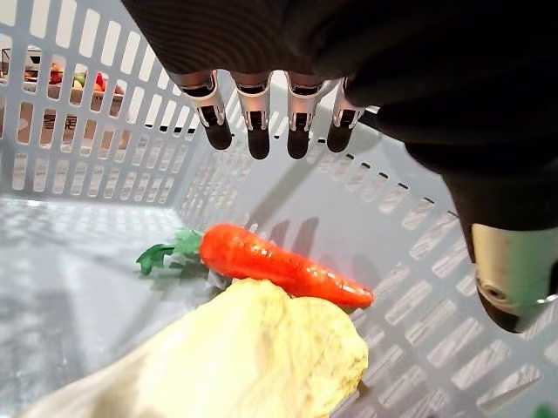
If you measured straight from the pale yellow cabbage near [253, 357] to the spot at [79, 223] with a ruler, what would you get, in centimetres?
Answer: 22.3 cm
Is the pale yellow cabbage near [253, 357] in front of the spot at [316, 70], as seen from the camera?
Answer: no
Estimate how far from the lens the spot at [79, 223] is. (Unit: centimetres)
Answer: 24.4 cm
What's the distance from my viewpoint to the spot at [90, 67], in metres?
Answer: 0.203 m
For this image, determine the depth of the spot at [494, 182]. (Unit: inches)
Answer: 2.1 in
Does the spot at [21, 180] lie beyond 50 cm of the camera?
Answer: no
